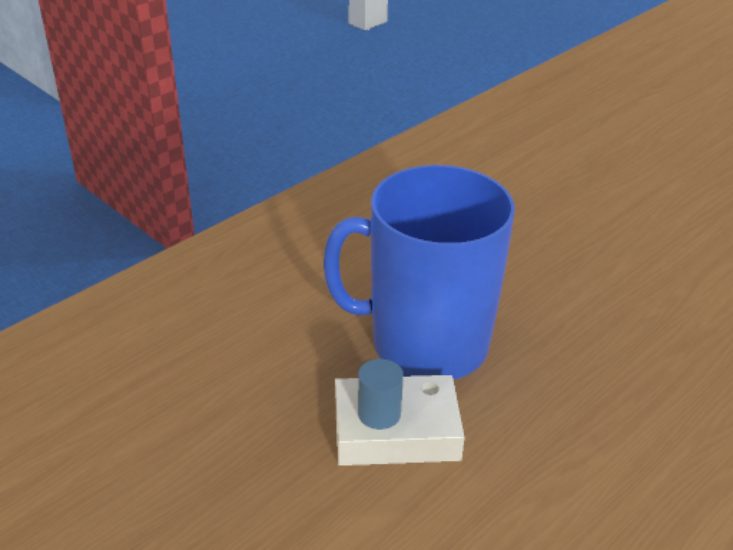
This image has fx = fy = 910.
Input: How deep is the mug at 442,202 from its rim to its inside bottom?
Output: about 4.3 in
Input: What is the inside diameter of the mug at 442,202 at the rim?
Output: about 3.2 in
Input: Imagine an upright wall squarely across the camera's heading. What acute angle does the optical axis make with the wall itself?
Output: about 52 degrees
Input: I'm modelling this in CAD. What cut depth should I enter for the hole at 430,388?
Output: about 0.2 in
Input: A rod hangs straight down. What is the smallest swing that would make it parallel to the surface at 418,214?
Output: about 1 degree
